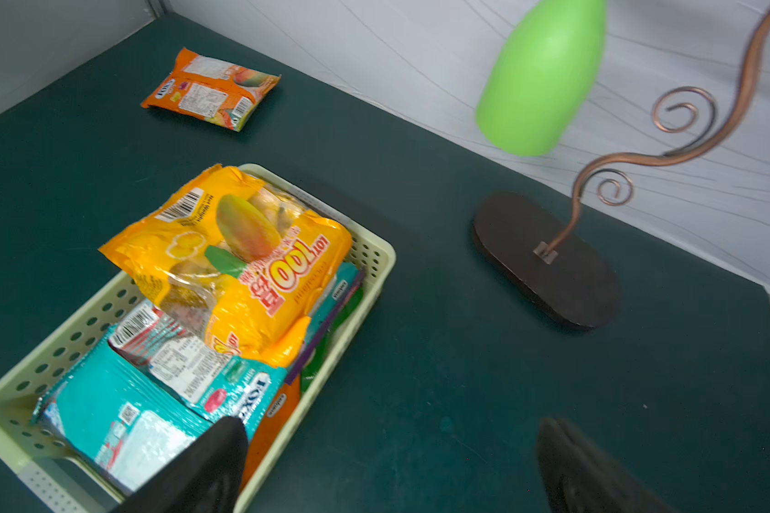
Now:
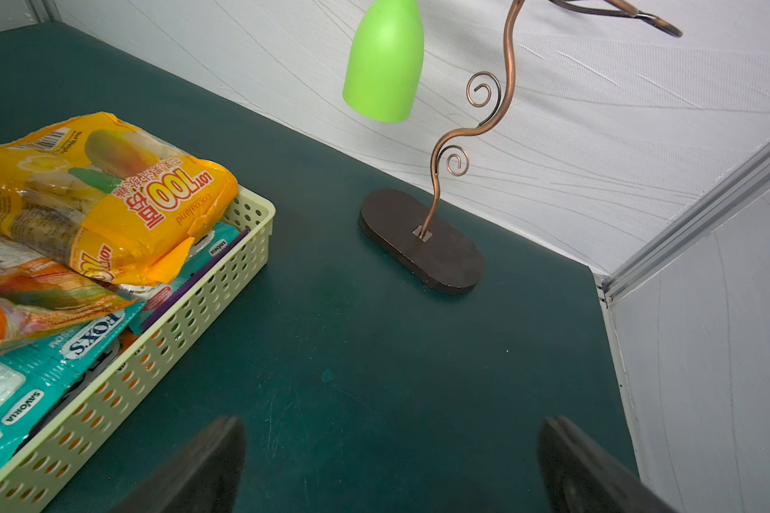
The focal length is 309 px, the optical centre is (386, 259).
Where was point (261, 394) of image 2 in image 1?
[385, 440]
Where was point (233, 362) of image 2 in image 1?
[358, 404]
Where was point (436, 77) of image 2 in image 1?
hidden
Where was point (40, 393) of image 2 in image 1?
hidden
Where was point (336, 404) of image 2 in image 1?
[455, 457]
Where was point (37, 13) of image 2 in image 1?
[153, 6]
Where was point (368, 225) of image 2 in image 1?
[481, 243]
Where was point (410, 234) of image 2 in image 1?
[530, 253]
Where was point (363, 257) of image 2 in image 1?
[477, 281]
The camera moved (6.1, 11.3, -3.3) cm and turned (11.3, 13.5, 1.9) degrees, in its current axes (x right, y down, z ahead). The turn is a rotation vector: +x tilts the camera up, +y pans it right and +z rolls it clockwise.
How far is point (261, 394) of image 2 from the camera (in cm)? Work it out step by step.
In image 1: (385, 440)
Lens distortion: small, but non-square pixels can throw off triangulation
Depth by eye ≈ 31.0 cm
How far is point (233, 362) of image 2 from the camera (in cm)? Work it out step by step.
In image 1: (358, 404)
Lens distortion: small, but non-square pixels can throw off triangulation
Depth by eye ≈ 32.0 cm
